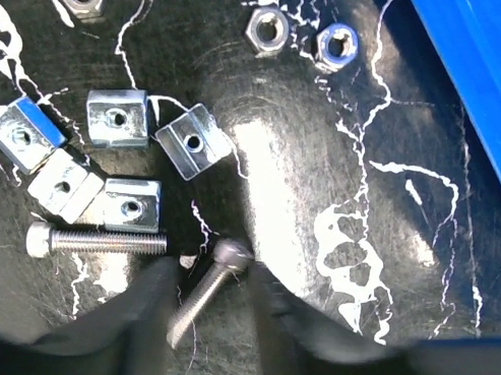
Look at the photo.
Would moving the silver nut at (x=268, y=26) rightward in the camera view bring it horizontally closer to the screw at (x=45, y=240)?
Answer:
no
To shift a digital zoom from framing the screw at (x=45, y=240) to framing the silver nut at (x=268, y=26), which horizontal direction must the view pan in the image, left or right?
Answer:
right
